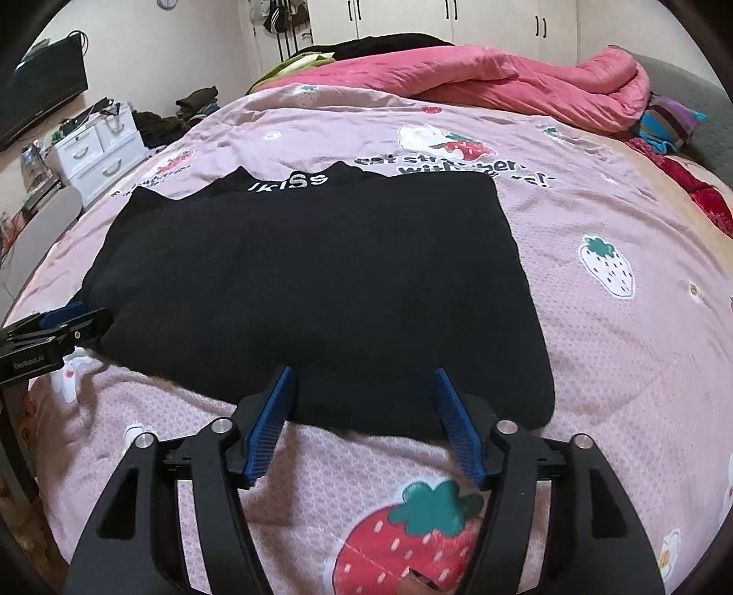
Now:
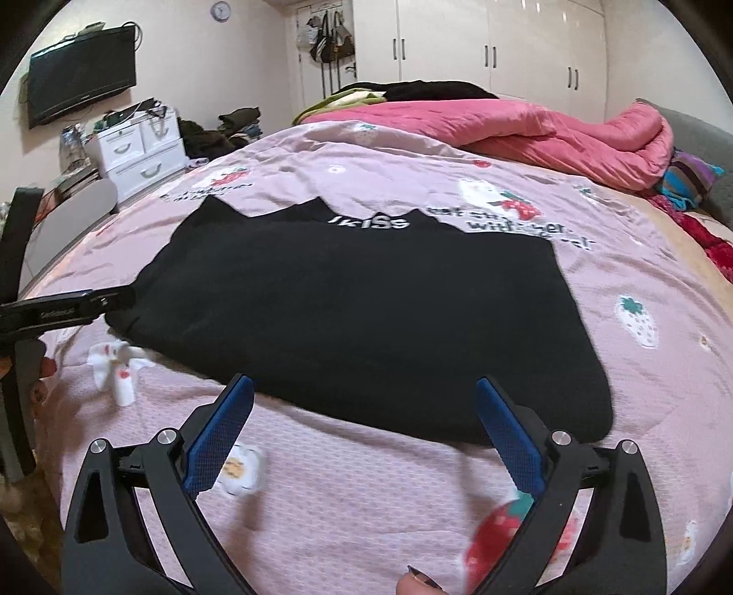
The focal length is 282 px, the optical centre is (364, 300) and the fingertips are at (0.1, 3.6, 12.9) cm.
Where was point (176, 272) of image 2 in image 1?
[107, 269]
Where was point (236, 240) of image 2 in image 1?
[161, 228]
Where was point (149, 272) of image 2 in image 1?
[90, 275]
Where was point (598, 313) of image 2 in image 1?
[553, 256]
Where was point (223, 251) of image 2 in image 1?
[147, 238]
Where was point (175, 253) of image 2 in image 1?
[107, 252]
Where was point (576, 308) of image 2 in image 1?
[515, 251]
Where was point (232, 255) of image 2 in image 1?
[153, 242]
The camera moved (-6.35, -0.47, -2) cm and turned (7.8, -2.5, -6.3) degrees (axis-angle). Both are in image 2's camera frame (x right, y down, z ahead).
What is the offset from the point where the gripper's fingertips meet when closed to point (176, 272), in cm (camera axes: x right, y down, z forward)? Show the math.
In image 1: (107, 269)
Lens distortion: too large to triangulate
Depth: about 23.1 cm
Right of the camera: about -18.4 cm
Down from the camera: about -2.8 cm
From the fingertips = (right, down, depth) - fingertips = (-18.4, -2.8, 23.1) - (0.1, 3.6, 12.9) = (-18.5, -6.4, 10.2) cm
Would the fingertips close on that exact spot? no
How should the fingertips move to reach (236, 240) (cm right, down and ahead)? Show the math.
In image 1: (161, 228)
Lens distortion: too large to triangulate
Depth: about 27.9 cm
Right of the camera: about -13.9 cm
Down from the camera: about -6.5 cm
From the fingertips = (right, down, depth) - fingertips = (-13.9, -6.5, 27.9) - (0.1, 3.6, 12.9) = (-14.0, -10.1, 15.0) cm
Would the fingertips close on that exact spot? no
